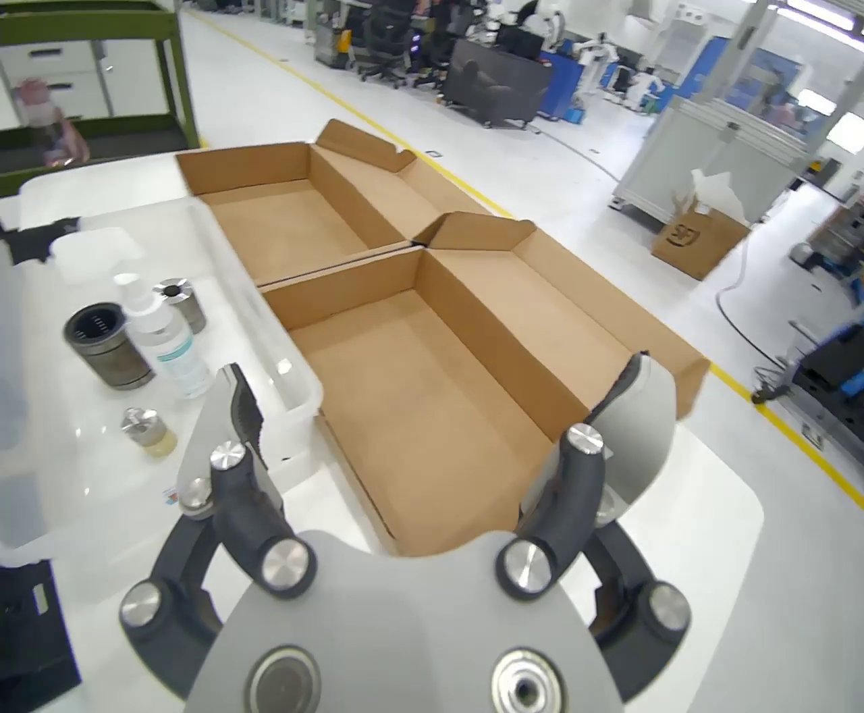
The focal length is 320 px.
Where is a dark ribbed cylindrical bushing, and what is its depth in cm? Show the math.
Location: (109, 344)
Endpoints: (84, 307), (125, 389)
Apparent span = sqrt((125 - 84)^2 + (389 - 307)^2) = 92 px
Actual span: about 8.1 cm
Depth = focal length * actual span / apparent span = 320 * 8.1 / 92 = 28.2 cm
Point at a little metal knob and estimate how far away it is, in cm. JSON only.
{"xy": [148, 425], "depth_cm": 24.7}
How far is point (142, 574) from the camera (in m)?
0.223
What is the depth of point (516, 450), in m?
0.337
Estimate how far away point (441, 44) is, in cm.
327.5
